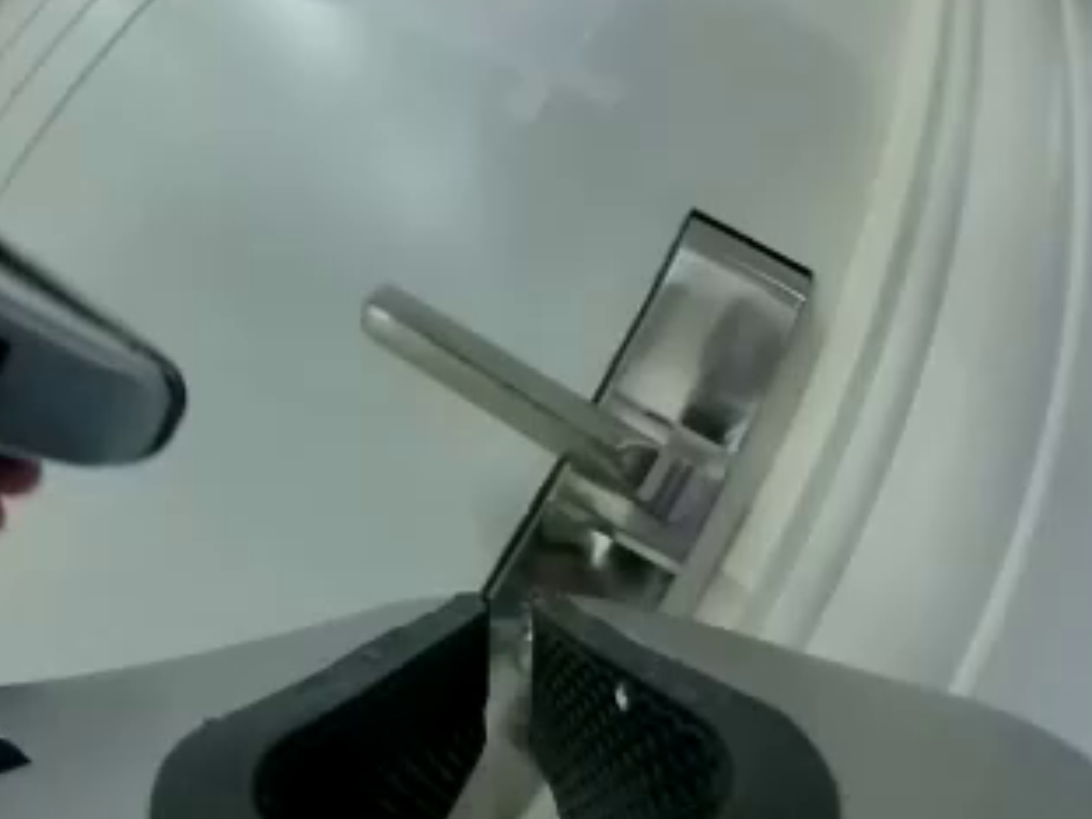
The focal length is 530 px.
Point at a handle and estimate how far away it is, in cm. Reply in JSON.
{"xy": [414, 330], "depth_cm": 17.9}
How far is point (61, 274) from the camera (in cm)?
27.9
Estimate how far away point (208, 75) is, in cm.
29.4
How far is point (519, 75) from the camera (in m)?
0.27
